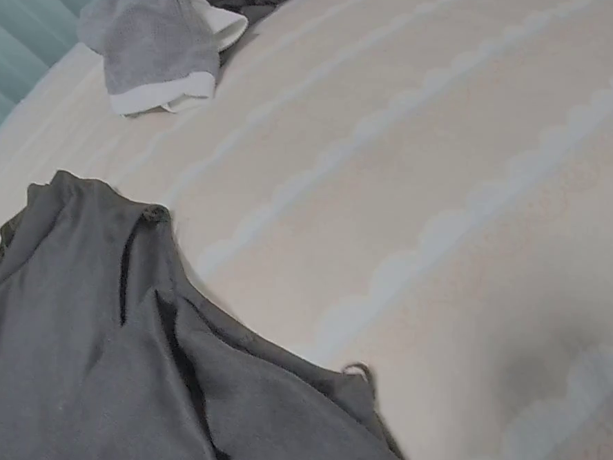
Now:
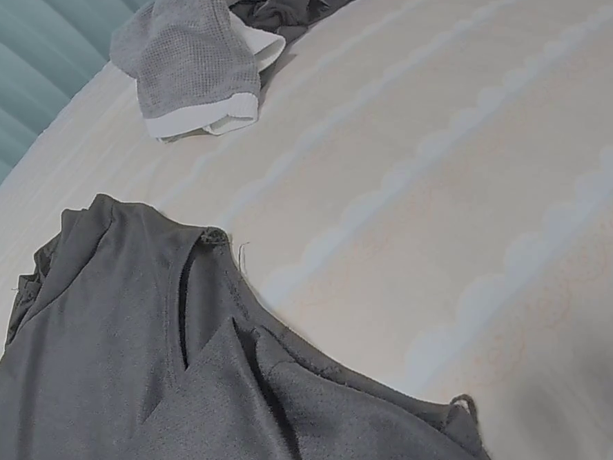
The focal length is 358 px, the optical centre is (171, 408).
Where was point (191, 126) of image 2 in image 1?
[151, 104]
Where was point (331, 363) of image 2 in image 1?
[244, 332]
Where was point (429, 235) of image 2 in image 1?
[351, 212]
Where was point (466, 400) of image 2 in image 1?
[361, 367]
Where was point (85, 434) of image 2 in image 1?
[35, 400]
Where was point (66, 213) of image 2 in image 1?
[31, 187]
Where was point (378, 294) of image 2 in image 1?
[296, 268]
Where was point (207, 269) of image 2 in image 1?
[148, 244]
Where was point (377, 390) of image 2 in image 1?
[283, 358]
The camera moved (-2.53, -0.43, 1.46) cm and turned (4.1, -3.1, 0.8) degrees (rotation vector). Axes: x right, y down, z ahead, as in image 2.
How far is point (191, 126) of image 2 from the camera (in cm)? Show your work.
In image 1: (151, 104)
Lens distortion: too large to triangulate
Depth by eye ≈ 26.6 cm
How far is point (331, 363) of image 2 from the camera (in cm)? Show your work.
In image 1: (244, 332)
Lens distortion: too large to triangulate
Depth by eye ≈ 13.8 cm
